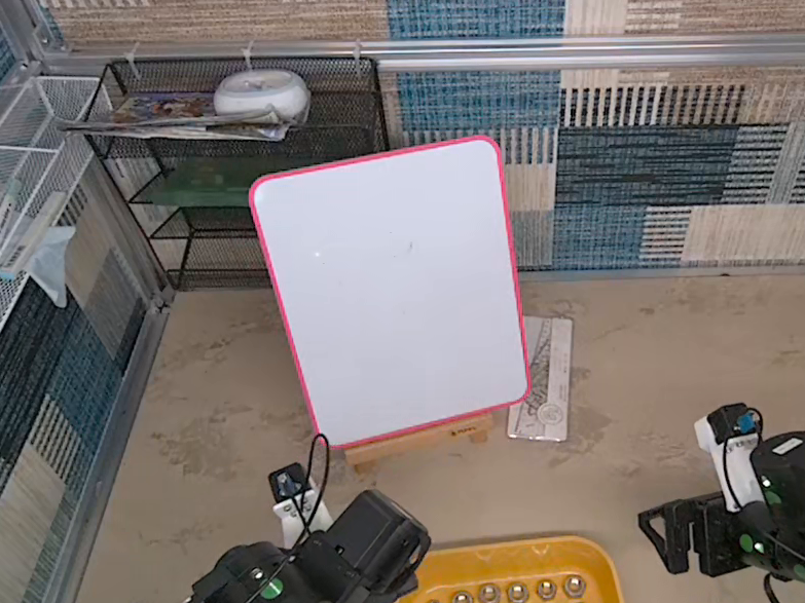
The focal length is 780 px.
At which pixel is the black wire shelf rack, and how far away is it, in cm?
(186, 141), 81.4 cm
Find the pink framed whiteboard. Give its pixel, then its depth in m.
(404, 285), 0.893 m
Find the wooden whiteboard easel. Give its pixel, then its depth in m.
(488, 429), 1.016 m
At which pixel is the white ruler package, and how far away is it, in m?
(542, 414), 1.055 m
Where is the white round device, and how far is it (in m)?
(275, 95), 0.901 m
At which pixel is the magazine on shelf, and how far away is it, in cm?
(144, 117), 92.5 cm
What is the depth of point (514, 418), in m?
1.056
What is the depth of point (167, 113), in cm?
93.4
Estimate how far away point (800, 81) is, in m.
1.020
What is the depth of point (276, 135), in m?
0.821
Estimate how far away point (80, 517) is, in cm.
102.8
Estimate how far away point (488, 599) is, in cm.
89.8
